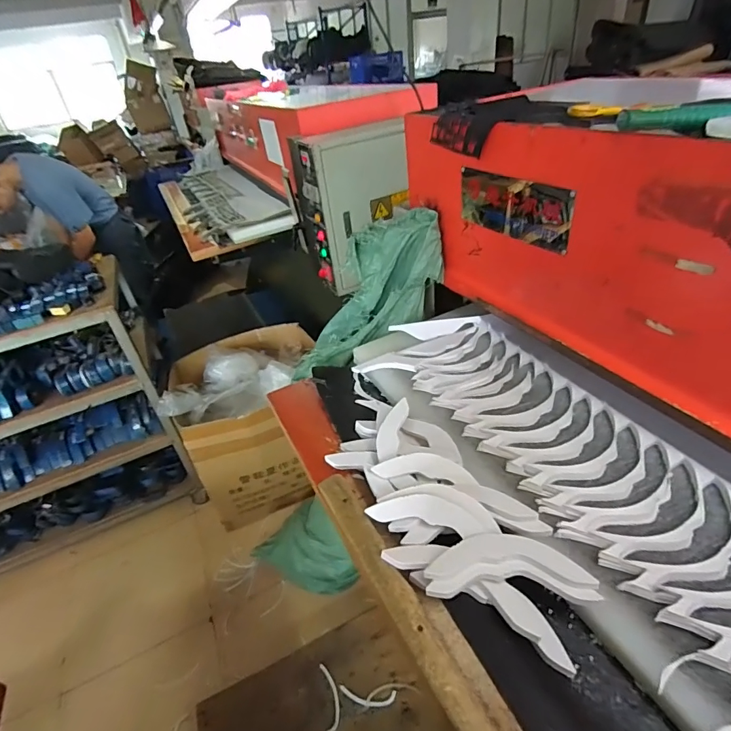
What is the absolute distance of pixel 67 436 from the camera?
5.568ft

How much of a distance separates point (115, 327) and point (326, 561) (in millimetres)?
1089

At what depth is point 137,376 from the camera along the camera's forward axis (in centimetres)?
157.6

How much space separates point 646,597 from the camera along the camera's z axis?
19.08 inches

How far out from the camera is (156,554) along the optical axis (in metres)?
1.79

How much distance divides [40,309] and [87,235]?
0.89m

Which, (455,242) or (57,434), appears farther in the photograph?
(57,434)

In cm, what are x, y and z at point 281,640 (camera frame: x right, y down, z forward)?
(-28.7, 94.4, 148.4)

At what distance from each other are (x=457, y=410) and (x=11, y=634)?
6.176 feet

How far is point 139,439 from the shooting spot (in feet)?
5.74

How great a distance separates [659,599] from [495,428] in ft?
1.02

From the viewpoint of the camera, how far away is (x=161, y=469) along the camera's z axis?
1901mm

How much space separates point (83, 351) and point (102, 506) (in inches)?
26.63

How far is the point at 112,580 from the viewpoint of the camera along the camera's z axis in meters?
1.69

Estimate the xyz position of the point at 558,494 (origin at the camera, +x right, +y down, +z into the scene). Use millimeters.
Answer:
(266, 177, 594)

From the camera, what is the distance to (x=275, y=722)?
3.757 feet

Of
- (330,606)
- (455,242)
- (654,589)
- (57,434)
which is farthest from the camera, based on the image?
(57,434)

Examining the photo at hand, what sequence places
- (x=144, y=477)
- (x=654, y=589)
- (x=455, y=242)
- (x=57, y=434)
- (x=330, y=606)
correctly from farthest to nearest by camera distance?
1. (x=144, y=477)
2. (x=57, y=434)
3. (x=330, y=606)
4. (x=455, y=242)
5. (x=654, y=589)

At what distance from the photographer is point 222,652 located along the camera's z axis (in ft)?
4.83

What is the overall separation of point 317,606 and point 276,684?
0.27 m

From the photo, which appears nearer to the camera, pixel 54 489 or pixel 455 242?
pixel 455 242

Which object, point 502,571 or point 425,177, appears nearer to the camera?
point 502,571

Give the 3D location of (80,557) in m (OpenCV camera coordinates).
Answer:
(-1.192, 0.801, 1.804)
